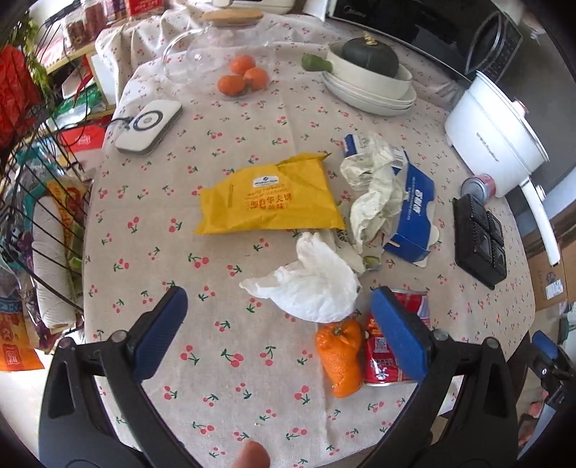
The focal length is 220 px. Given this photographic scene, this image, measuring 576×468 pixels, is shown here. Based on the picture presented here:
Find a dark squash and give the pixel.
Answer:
(370, 58)

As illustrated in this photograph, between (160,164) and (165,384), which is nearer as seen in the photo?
(165,384)

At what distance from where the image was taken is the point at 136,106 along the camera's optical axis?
0.803 ft

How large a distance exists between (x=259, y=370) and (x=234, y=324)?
0.141ft

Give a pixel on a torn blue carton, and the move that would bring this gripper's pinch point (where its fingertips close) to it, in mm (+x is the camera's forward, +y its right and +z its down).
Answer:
[413,215], offset (63, 137, -46)

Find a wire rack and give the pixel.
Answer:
(36, 215)

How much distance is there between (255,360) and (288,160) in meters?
0.18

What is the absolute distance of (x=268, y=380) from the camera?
5.72 inches

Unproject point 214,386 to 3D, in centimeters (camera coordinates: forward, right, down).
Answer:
(13.7, -5.1, 12.6)

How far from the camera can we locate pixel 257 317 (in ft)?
0.55

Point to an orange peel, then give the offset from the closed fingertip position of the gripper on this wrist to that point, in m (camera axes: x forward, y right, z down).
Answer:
(340, 356), offset (0.008, 0.046, 0.060)

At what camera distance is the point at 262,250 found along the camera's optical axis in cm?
19.1

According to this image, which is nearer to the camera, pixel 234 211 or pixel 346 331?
pixel 346 331

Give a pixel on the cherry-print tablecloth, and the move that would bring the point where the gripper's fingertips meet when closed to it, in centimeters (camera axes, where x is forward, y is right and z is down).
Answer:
(223, 377), offset (1.1, -4.3, 8.4)

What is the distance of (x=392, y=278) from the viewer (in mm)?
197

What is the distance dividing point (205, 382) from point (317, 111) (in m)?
0.34

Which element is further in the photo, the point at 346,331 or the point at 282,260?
the point at 282,260

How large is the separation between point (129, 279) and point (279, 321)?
0.14 meters

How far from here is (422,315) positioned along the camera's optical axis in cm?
14.4

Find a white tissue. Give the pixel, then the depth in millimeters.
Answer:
(313, 284), 137 millimeters

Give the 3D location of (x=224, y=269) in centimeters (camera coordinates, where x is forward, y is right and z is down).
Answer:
(17.9, -4.6, 3.6)

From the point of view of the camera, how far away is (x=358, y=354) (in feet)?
0.46

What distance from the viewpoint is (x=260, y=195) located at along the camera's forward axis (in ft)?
0.61
